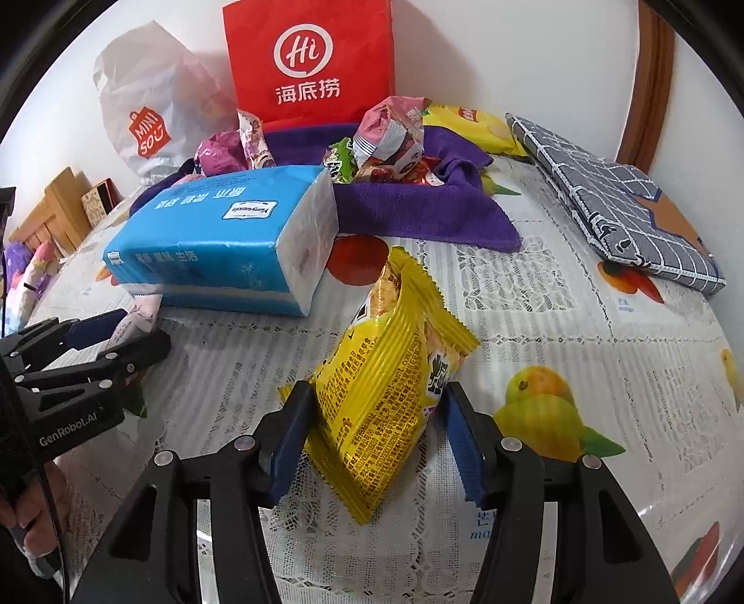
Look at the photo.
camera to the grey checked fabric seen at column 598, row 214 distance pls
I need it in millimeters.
176 mm

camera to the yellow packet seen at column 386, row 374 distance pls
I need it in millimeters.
83 mm

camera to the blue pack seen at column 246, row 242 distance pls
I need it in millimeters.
112 mm

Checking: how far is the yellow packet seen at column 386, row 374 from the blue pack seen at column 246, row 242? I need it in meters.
0.082 m

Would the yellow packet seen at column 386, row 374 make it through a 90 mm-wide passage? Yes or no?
yes

